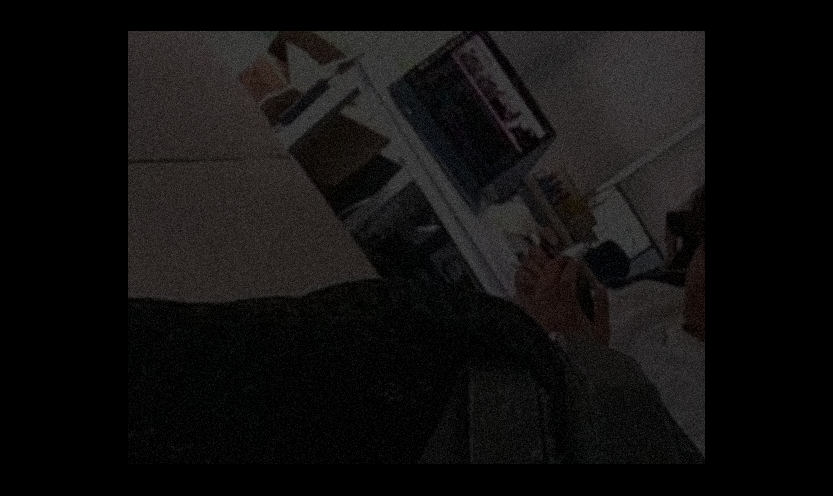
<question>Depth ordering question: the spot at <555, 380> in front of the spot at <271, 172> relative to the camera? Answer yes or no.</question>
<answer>Yes</answer>
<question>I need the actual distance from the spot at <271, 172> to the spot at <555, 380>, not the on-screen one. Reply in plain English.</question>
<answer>Straight line: 0.56 meters.</answer>
